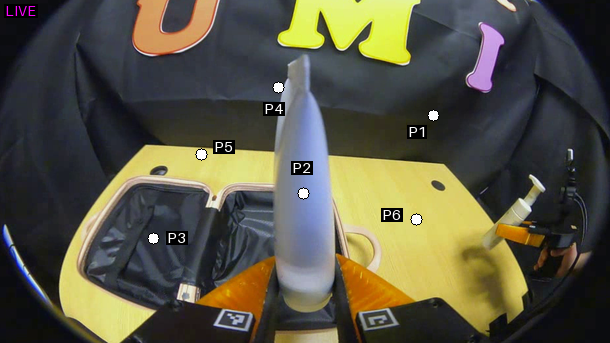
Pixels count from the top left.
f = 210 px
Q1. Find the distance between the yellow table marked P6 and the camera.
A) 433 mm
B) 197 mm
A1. A)

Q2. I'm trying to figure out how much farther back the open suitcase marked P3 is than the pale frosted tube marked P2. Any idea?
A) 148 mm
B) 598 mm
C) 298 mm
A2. A)

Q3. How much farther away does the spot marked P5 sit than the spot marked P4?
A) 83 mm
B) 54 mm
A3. A)

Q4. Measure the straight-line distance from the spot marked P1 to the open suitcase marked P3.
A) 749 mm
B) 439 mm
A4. A)

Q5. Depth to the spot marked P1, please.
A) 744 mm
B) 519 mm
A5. B)

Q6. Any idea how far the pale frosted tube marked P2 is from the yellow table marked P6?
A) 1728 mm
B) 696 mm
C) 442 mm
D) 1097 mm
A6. C)

